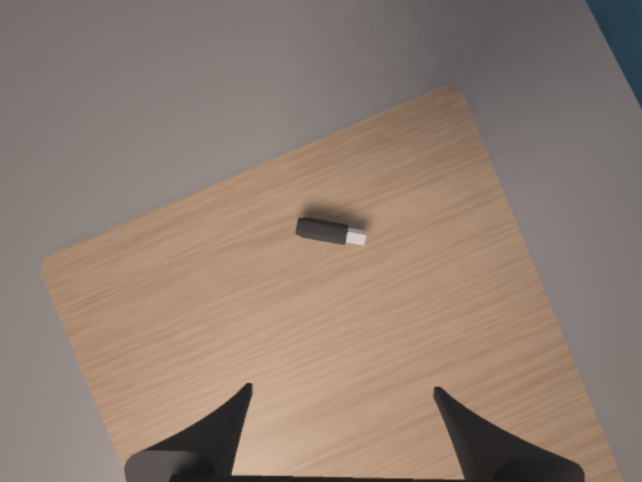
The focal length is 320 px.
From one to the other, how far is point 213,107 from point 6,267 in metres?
0.22

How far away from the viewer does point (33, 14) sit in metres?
0.27

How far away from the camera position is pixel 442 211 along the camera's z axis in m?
0.26

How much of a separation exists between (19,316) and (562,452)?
1.533ft

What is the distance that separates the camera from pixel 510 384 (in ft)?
0.85

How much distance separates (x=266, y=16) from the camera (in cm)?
26.1

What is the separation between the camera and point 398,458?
26.3cm

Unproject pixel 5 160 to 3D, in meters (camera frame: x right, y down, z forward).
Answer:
(-0.267, -0.068, 0.269)

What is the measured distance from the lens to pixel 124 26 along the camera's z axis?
26.4 centimetres

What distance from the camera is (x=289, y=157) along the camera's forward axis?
10.29 inches

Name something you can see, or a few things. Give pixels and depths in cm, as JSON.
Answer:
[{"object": "plug", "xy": [329, 231], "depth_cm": 24.8}]

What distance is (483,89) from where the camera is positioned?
25.8 cm

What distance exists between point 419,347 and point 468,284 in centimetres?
6.5

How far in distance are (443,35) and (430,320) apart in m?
0.23

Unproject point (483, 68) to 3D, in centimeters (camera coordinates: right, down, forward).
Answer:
(13.2, -14.0, 25.7)
